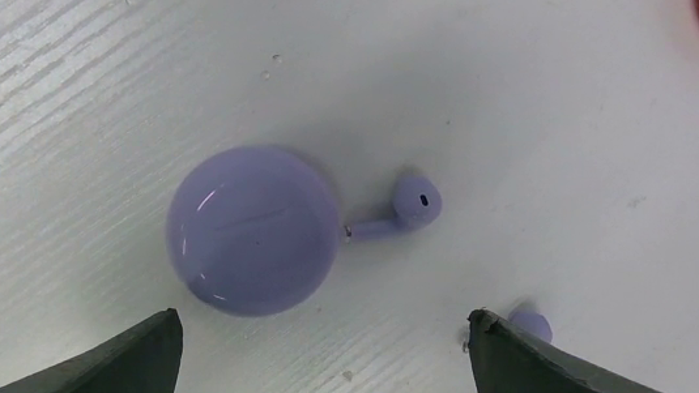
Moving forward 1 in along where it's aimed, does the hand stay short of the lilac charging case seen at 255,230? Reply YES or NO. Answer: NO
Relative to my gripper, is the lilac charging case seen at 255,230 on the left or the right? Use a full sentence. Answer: Relative to the end effector, the lilac charging case seen at 255,230 falls on the left.
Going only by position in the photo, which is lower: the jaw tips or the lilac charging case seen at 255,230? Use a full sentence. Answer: In the photo, the jaw tips appear lower than the lilac charging case seen at 255,230.
